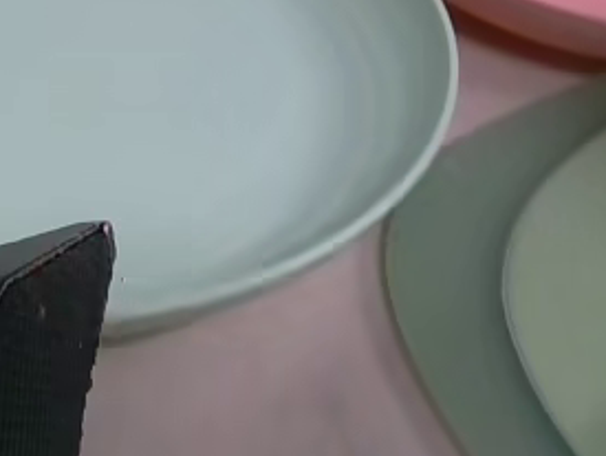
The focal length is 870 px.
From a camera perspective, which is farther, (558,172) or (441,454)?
(558,172)

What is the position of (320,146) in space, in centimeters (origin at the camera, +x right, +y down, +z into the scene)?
(0.4, -2.0, 21.1)

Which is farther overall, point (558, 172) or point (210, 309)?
point (558, 172)

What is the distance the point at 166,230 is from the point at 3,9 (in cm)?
8.9

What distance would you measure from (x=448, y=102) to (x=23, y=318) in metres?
0.133

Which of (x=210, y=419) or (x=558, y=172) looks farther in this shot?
(x=558, y=172)

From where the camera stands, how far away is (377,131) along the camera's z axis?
0.694 feet

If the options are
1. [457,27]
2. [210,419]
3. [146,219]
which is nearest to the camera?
[210,419]

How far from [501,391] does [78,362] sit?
0.104 metres

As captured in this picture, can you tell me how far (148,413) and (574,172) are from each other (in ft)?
0.395

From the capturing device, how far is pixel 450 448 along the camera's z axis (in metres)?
0.166

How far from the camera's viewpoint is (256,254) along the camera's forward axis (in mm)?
186

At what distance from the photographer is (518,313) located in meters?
0.185

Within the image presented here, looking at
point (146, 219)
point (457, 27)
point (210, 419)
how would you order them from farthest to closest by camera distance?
point (457, 27) → point (146, 219) → point (210, 419)

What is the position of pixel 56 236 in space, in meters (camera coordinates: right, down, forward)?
(-0.027, 0.001, 0.096)

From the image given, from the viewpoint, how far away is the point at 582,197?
212 mm

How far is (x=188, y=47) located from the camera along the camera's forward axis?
0.232 m

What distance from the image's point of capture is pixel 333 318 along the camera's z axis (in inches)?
7.17

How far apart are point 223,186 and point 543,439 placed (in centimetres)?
8.8

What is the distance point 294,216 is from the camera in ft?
0.635

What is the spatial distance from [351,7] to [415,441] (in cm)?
13.0

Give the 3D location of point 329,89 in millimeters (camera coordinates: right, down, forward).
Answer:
(7, -36, 225)

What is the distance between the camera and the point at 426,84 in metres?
0.212
